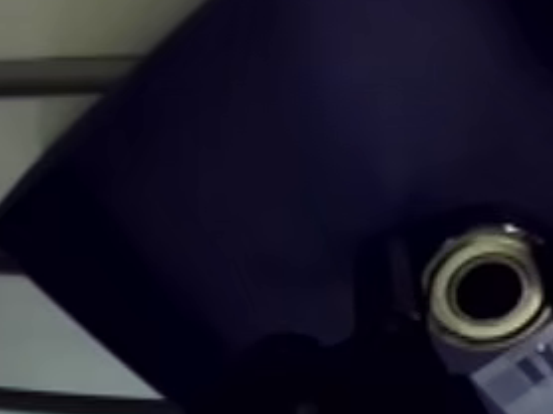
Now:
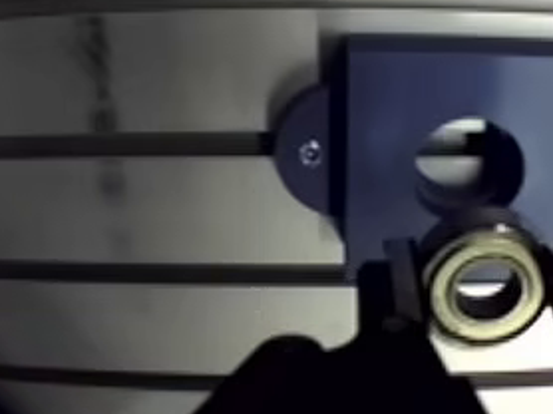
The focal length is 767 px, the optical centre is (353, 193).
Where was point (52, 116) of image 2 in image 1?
out of view
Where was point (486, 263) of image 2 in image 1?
moved
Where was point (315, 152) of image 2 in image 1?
out of view
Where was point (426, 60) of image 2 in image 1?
out of view
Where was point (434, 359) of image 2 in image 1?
on the gripper
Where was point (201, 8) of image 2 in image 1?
out of view
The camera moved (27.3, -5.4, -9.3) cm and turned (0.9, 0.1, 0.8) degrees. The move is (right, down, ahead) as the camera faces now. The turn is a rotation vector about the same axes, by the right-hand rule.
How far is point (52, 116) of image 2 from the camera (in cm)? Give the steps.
In image 1: out of view, so can't triangulate
Estimated depth ≈ 24.5 cm
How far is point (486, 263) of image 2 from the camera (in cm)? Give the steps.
In image 1: it moved, so can't triangulate
Estimated depth ≈ 17.4 cm
